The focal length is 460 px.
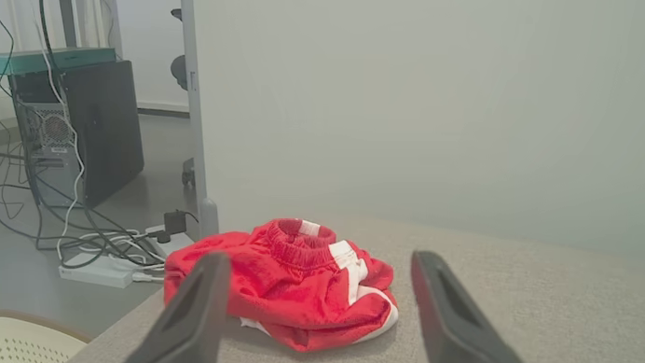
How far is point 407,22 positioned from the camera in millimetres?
750

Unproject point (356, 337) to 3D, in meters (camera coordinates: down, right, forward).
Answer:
(0.107, 0.023, 0.312)

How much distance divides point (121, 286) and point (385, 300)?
0.956 meters

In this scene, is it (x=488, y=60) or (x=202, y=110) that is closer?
(x=488, y=60)

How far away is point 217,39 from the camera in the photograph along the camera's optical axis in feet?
2.831

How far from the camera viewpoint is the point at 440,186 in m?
0.813

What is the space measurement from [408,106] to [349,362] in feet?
1.849

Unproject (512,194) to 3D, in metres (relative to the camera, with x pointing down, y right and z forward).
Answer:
(0.023, 0.320, 0.777)

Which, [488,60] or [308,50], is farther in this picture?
[308,50]

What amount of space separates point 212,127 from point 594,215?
70.2cm

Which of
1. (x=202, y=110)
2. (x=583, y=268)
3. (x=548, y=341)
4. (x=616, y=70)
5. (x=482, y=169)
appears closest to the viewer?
(x=548, y=341)

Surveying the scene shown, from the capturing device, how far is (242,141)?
913 mm

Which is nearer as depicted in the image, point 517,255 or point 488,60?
point 517,255

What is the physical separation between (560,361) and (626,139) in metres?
0.540

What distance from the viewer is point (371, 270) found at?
0.369 m

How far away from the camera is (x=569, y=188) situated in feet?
2.446

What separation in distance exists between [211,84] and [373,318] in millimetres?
688

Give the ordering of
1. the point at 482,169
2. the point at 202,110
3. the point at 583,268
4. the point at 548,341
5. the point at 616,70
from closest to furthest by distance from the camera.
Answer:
the point at 548,341 < the point at 583,268 < the point at 616,70 < the point at 482,169 < the point at 202,110

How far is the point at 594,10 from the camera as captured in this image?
0.666m

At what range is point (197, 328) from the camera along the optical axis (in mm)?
80

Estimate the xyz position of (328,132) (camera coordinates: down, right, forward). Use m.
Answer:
(-0.089, 0.011, 0.850)

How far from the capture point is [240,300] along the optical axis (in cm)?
32.0

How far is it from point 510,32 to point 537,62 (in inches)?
2.47
